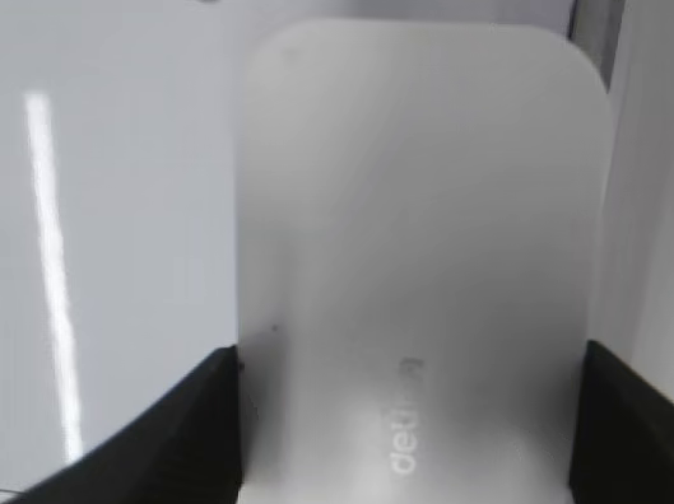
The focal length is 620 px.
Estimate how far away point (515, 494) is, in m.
0.119
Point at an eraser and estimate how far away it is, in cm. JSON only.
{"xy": [415, 227], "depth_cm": 10.7}
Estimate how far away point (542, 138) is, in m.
0.104
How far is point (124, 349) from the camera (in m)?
0.236
